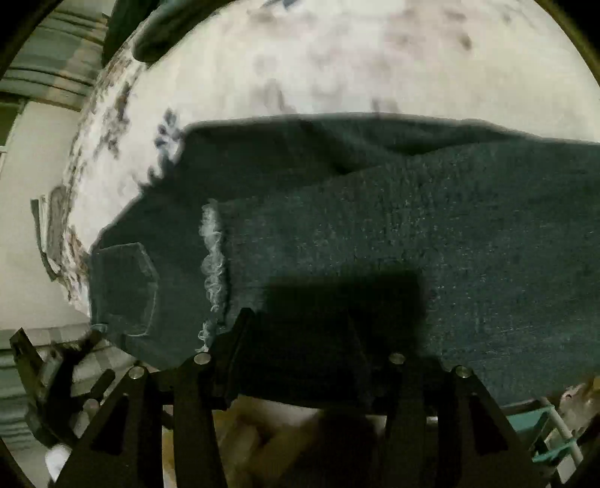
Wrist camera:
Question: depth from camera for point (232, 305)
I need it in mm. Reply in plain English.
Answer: Its depth is about 131 mm.

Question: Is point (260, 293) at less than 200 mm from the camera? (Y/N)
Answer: Y

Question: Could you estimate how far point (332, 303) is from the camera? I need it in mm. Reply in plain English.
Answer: I'd estimate 114 mm.

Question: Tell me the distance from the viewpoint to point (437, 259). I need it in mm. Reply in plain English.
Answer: Around 95 mm.

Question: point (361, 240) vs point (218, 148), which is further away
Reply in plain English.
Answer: Point (218, 148), I'd say.

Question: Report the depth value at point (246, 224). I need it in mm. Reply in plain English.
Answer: It's about 128 mm away.

